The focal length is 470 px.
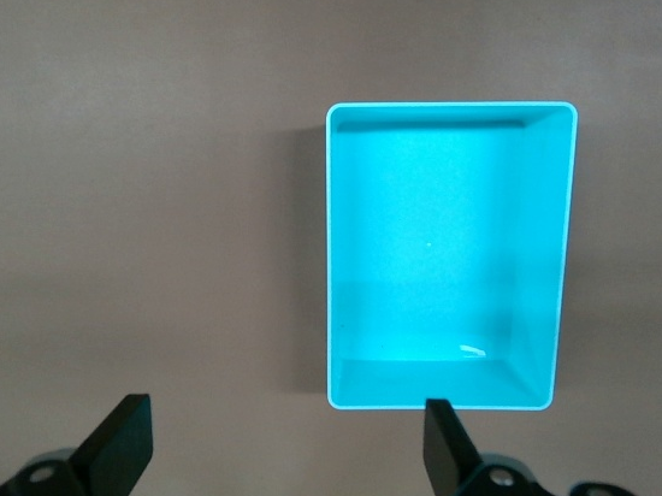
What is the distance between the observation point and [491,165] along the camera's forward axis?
0.543 metres

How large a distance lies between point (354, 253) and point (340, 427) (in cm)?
23.3

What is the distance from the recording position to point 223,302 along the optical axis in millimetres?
582

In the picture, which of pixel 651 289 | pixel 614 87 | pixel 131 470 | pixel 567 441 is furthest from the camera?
pixel 567 441

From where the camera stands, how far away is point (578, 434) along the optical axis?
1.987 ft

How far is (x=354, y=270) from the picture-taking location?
1.864ft

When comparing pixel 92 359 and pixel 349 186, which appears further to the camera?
pixel 92 359

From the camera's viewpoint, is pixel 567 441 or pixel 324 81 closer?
pixel 324 81

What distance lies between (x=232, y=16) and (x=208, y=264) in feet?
0.955

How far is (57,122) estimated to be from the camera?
0.543 metres

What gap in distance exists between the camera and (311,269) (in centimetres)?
57.2

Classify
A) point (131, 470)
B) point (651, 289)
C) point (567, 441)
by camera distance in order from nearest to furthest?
point (131, 470) → point (651, 289) → point (567, 441)

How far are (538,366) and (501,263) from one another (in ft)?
0.406

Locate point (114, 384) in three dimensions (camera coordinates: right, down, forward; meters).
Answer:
(-0.283, 0.179, 0.606)

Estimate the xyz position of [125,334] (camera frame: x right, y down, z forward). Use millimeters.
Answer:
(-263, 110, 592)

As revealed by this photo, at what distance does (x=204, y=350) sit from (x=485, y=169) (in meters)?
0.412

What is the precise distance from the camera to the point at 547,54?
52.1 cm

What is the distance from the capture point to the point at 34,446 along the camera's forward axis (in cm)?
62.5

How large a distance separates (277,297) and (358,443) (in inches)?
8.75

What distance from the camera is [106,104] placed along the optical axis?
538 mm

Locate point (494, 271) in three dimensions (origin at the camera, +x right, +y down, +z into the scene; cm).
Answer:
(19.6, 2.8, 56.5)

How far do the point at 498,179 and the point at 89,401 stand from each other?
0.591m

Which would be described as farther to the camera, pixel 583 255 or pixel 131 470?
pixel 583 255
